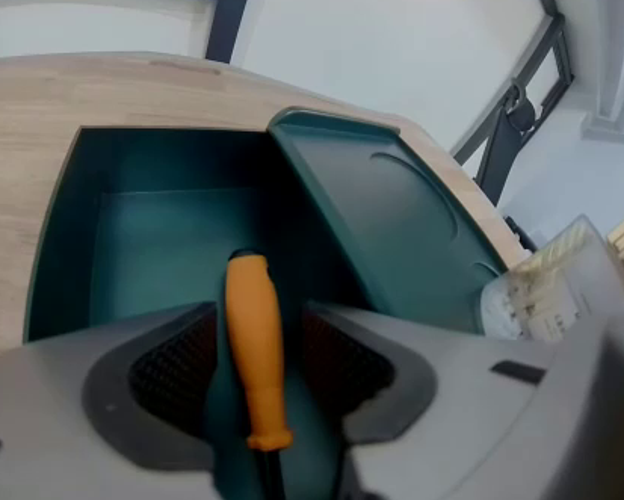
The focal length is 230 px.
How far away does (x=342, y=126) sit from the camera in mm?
143

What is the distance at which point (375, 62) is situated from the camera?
679 mm

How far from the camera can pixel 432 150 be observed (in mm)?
511

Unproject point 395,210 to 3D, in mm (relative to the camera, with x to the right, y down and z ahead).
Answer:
(45, -20, 123)

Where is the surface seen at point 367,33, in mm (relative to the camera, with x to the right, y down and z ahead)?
(237, -704, 568)

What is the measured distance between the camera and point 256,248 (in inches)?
5.68

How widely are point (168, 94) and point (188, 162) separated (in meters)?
0.165

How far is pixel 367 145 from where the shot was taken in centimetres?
15.2

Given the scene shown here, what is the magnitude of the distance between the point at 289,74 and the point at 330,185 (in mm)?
750

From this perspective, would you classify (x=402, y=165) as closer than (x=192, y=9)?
Yes

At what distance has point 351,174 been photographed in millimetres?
122

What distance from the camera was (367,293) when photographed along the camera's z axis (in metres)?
0.092

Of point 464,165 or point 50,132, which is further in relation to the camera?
point 464,165

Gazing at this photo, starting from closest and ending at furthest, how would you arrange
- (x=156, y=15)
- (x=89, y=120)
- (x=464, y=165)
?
(x=89, y=120)
(x=156, y=15)
(x=464, y=165)

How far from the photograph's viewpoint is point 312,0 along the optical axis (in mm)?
419

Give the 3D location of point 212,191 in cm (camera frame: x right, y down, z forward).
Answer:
(-7.0, -4.0, 14.6)

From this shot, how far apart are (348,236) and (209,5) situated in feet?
2.270

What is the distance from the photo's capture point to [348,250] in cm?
9.0

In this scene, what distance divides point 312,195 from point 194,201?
8.8 centimetres

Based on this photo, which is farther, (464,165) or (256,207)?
(464,165)

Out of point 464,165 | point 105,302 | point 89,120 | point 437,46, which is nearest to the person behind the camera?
point 105,302

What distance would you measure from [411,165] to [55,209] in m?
0.215

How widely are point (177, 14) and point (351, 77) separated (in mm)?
633
